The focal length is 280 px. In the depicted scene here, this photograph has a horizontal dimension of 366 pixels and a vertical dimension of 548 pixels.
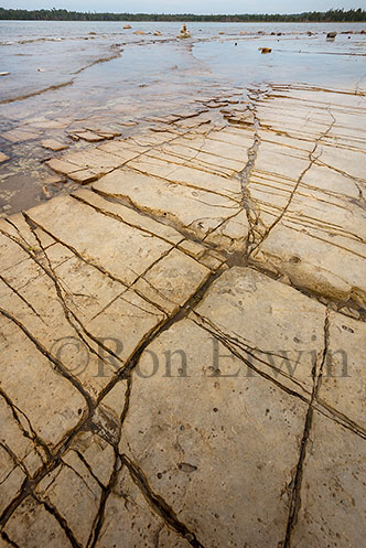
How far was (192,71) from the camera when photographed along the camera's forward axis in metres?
9.92

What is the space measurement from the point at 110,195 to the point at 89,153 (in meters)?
1.37

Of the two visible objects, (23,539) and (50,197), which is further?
(50,197)

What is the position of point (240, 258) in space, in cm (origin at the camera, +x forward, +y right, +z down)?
(218, 44, -13)

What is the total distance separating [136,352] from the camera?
1583 millimetres

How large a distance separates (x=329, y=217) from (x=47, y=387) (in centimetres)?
255

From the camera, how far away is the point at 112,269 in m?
2.04

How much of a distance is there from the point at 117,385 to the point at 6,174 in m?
3.16

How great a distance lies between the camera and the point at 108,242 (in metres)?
2.27

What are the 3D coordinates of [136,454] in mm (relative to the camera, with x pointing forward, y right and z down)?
(1256, -202, 747)

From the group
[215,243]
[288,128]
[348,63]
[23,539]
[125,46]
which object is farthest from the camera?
[125,46]

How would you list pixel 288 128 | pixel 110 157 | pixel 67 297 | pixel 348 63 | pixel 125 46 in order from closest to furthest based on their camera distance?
pixel 67 297 → pixel 110 157 → pixel 288 128 → pixel 348 63 → pixel 125 46

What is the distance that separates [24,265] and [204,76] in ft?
32.3

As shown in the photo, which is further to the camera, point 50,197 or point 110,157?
point 110,157

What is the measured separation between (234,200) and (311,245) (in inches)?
35.1

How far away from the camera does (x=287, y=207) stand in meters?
2.70

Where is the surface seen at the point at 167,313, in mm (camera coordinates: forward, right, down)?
(1775, -105, 233)

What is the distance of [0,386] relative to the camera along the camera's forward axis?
4.65 ft

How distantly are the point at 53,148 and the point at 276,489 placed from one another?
176 inches

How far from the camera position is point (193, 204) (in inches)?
107

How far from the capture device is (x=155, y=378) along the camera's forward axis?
1.48m

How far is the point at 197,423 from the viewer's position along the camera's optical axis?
1.35m

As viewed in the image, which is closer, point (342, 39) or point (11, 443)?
point (11, 443)
